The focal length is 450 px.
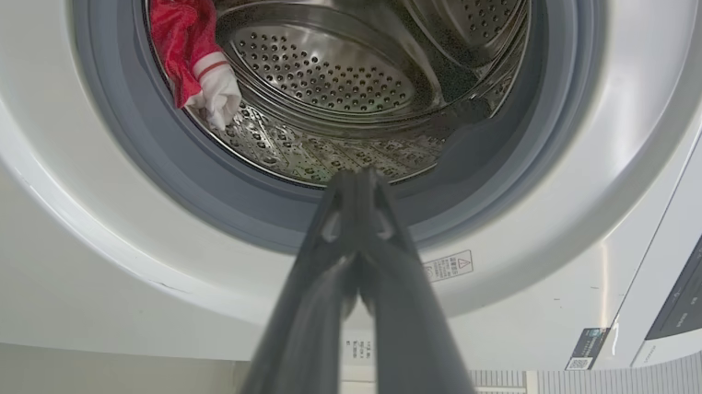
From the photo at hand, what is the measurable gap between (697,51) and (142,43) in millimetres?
396

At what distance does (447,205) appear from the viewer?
374 millimetres

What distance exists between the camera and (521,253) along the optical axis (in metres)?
0.39

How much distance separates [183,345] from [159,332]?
27mm

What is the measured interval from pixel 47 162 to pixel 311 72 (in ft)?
1.40

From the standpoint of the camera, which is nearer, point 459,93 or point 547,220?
point 547,220

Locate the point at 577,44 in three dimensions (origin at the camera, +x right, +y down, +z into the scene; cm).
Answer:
(14.6, -9.8, 28.1)

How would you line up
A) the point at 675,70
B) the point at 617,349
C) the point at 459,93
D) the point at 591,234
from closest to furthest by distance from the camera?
the point at 675,70 → the point at 591,234 → the point at 617,349 → the point at 459,93

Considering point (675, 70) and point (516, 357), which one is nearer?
point (675, 70)

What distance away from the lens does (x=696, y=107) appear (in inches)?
11.12

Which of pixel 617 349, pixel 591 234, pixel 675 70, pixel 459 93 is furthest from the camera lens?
pixel 459 93

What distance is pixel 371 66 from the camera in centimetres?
71.1

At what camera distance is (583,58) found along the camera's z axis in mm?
282

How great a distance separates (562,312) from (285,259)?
0.25 meters

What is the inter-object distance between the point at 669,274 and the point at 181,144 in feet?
1.39

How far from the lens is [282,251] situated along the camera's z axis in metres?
0.41

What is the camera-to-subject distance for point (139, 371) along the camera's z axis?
1.00m

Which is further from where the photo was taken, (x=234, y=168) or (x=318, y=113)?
(x=318, y=113)

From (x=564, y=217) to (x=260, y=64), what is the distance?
52.6cm

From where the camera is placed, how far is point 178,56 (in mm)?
395

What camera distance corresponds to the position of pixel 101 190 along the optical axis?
38.1 centimetres

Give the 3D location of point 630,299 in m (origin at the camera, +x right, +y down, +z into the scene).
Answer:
(0.243, 0.090, 0.394)

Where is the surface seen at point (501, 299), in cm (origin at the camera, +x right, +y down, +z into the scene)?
(13.1, 8.9, 40.2)
